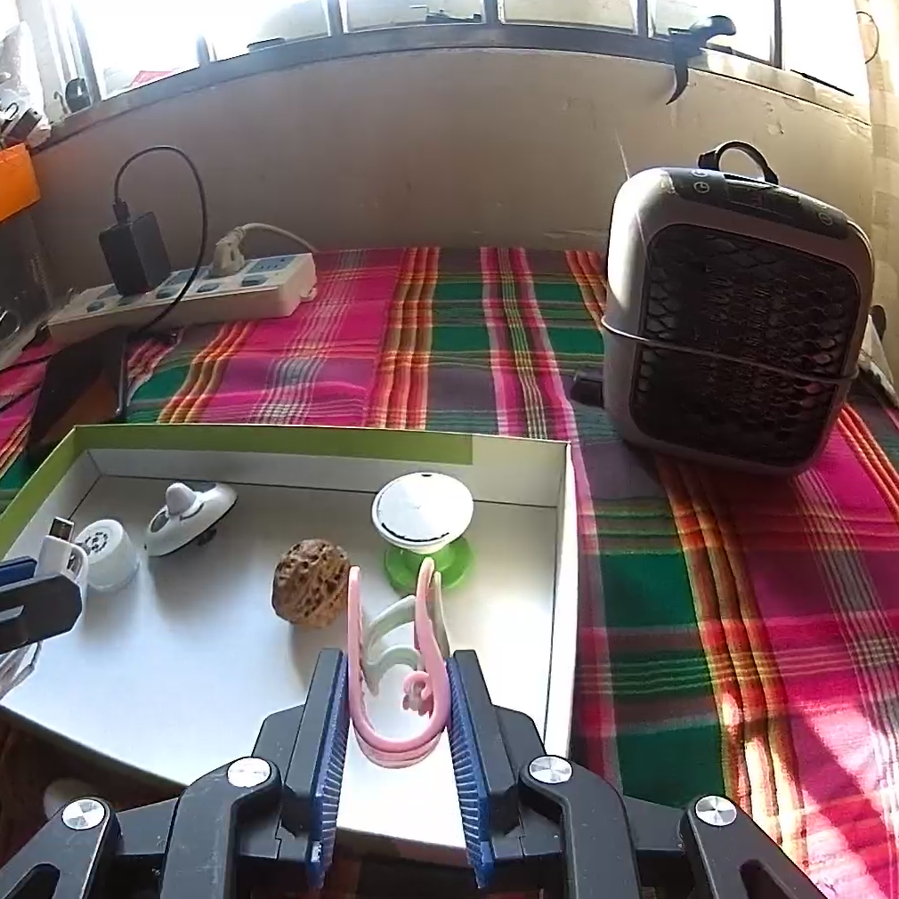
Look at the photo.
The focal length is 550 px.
1. Which way would a fan aimed from the walnut at the black honeycomb grille push the air, right or left as seen by the camera? Answer in JSON.
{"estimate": "right"}
2. If this image were projected onto a thin translucent screen, which side of the walnut would the black honeycomb grille seem to be on, right or left, to someone standing beside the projector? Answer in JSON.
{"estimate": "right"}
